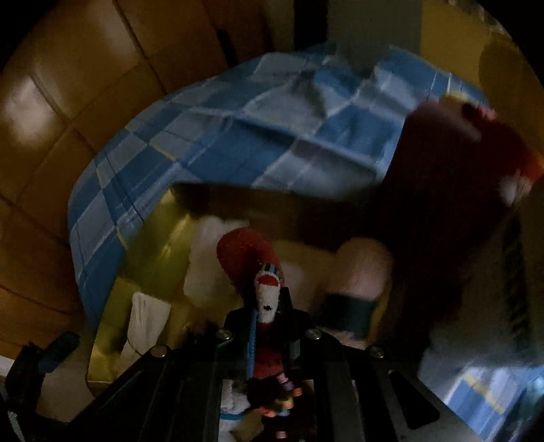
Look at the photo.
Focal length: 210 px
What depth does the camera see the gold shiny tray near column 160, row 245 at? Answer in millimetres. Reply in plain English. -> About 232 mm from the camera.
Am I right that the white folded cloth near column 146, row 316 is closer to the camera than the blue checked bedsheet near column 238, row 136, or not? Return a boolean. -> true
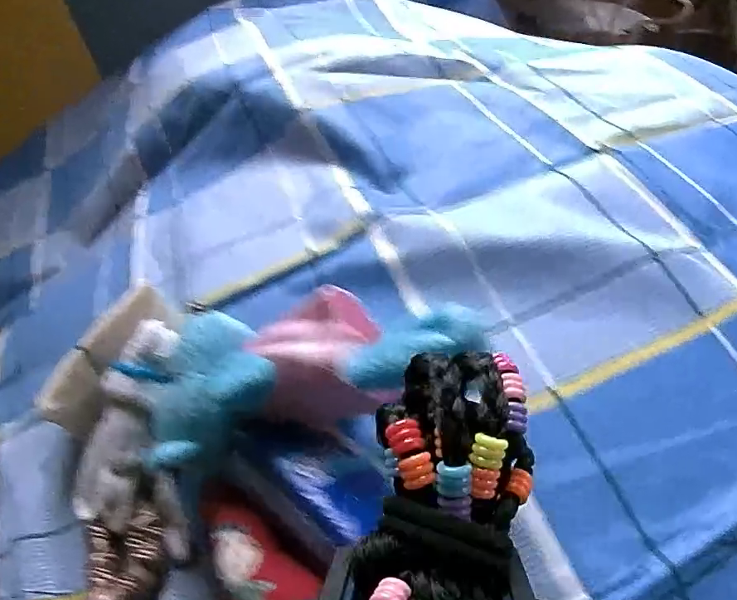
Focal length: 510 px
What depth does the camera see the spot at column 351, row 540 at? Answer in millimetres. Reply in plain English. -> About 151 mm from the camera.
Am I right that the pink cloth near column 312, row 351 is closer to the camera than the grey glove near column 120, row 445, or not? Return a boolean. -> true
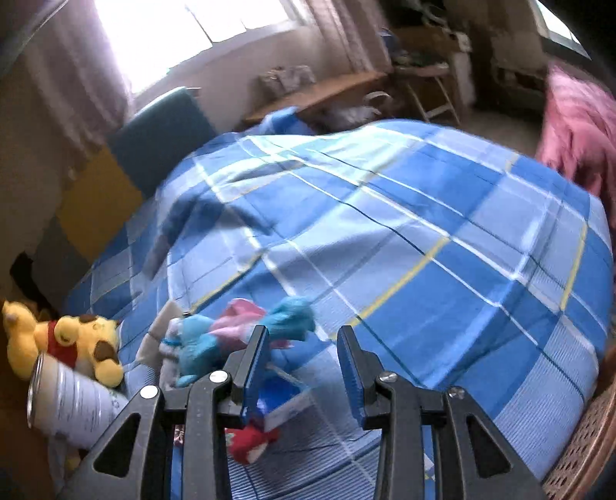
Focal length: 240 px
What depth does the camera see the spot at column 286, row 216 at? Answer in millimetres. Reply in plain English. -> About 352 mm from the camera.
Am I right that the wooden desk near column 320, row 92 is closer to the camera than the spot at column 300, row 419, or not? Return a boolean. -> false
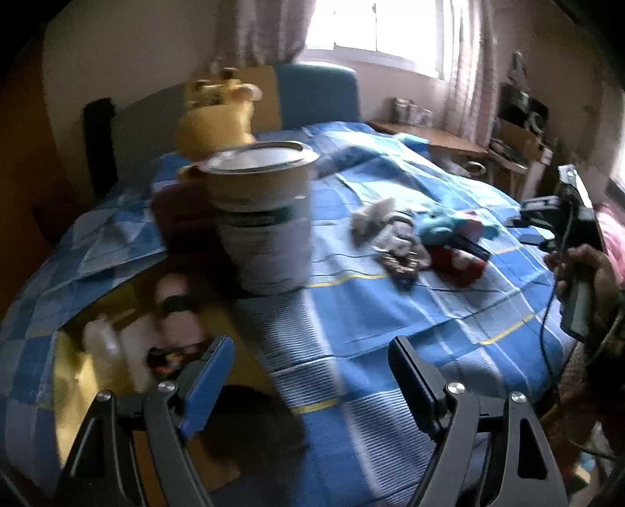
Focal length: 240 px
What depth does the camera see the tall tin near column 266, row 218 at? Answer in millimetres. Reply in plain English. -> About 232 mm from the camera.
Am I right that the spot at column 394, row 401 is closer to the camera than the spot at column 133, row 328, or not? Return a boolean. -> true
